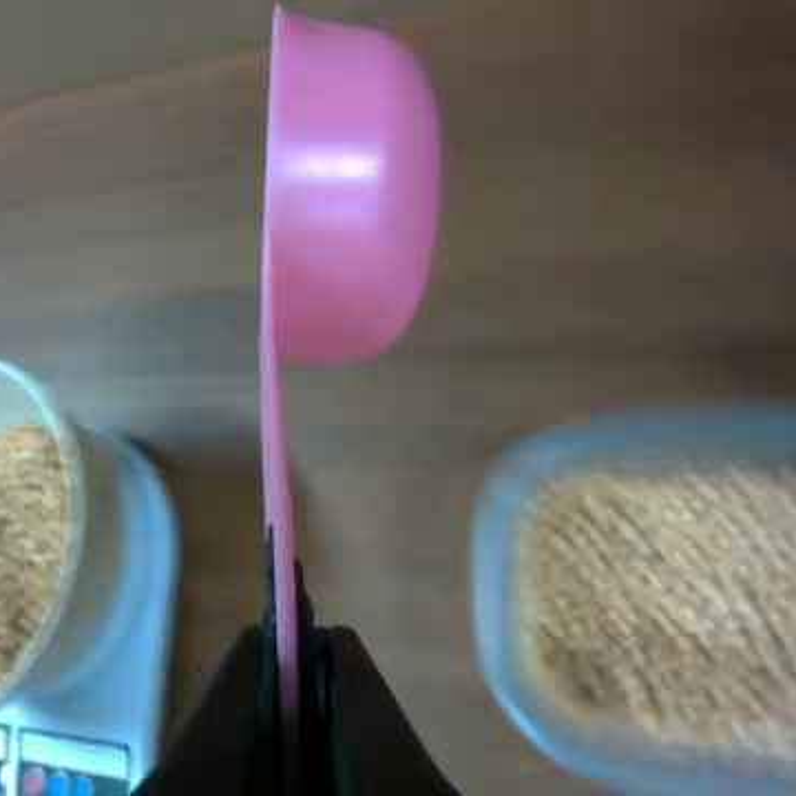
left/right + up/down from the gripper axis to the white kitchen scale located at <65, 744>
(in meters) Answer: left by 0.116 m, down by 0.227 m
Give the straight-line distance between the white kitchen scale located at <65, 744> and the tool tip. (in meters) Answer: approx. 0.309 m
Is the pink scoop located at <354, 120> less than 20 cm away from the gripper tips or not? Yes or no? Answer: yes
